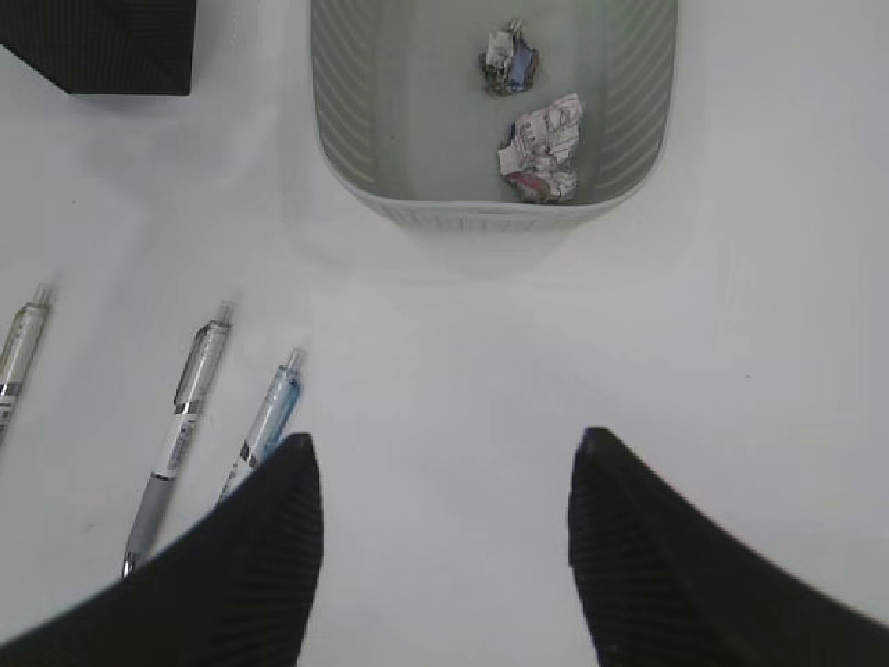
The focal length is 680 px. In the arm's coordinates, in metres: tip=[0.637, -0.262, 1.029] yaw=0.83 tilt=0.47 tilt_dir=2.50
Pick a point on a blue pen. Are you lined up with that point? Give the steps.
Blue pen: at (285, 389)
Spot straight below the gripper: (455, 374)
Offset right in the image: about -0.090 m
Offset up in the image: about -0.007 m
Image right, in the arm's axes = (cos(yaw), sin(yaw)) = (cos(0.83), sin(0.83)) = (0.675, 0.738)
Image up, in the arm's axes = (-sin(yaw), cos(yaw)) = (-0.738, 0.675)
Move = offset right * image right + offset up * image up = -0.090 * (0.675, 0.738) + (-0.007) * (-0.738, 0.675) = (-0.056, -0.071) m
Target = tip + move = (0.637, -0.262) + (-0.056, -0.071) = (0.581, -0.333) m
Length of the move = sqrt((-0.056)^2 + (-0.071)^2) = 0.090 m
Lined up (within 0.02 m)? 0.090 >= 0.02, so no
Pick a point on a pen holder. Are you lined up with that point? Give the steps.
Pen holder: at (93, 47)
Spot straight below the gripper: (455, 374)
Offset right in the image: about -0.176 m
Offset up in the image: about 0.163 m
Image right, in the arm's axes = (cos(yaw), sin(yaw)) = (cos(0.83), sin(0.83)) = (0.675, 0.738)
Image up, in the arm's axes = (-sin(yaw), cos(yaw)) = (-0.738, 0.675)
Move = offset right * image right + offset up * image up = -0.176 * (0.675, 0.738) + 0.163 * (-0.738, 0.675) = (-0.239, -0.020) m
Target = tip + move = (0.637, -0.262) + (-0.239, -0.020) = (0.398, -0.282) m
Length of the move = sqrt((-0.239)^2 + (-0.020)^2) = 0.240 m
Lined up (within 0.02 m)? 0.240 >= 0.02, so no
